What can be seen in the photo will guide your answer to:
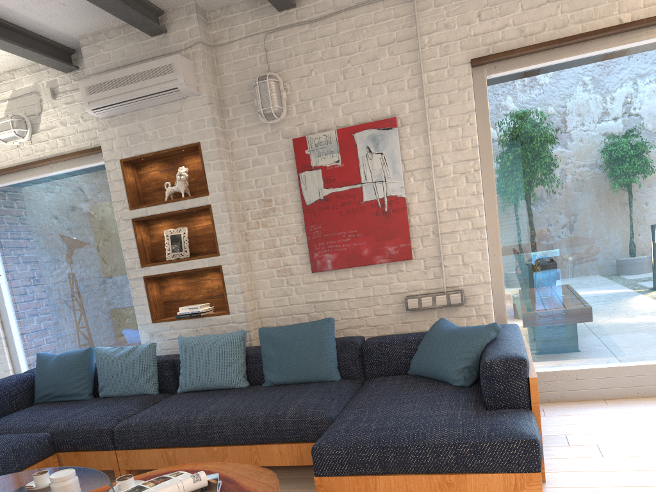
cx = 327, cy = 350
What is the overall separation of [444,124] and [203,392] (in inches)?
95.1

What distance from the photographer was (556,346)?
153 inches

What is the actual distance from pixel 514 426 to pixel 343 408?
109 centimetres

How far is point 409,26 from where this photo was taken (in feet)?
11.9

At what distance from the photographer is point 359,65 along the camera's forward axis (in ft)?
12.3

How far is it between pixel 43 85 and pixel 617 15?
414 cm

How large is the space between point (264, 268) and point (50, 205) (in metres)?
2.06

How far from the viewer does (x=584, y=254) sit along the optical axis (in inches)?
146

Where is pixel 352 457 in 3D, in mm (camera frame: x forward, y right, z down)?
(2513, 108, 484)

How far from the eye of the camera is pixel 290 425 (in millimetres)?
3068

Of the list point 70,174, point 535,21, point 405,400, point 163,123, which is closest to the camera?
point 405,400

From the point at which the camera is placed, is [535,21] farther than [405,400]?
Yes

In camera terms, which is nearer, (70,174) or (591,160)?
(591,160)

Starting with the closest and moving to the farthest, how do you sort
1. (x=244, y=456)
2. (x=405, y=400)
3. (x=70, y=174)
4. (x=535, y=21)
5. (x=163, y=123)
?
(x=405, y=400) → (x=244, y=456) → (x=535, y=21) → (x=163, y=123) → (x=70, y=174)

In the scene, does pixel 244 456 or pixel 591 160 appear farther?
pixel 591 160

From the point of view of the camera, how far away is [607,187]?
3587 mm

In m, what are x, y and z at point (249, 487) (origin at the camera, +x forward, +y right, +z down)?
(2.06, -0.29, 0.51)

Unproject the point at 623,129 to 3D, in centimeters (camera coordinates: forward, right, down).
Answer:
(350, 185, -138)

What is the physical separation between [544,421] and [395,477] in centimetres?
152

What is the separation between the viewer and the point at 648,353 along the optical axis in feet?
12.2

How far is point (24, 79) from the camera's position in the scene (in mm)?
4476

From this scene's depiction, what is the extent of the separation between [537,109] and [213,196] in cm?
227

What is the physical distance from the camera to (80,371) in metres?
4.22
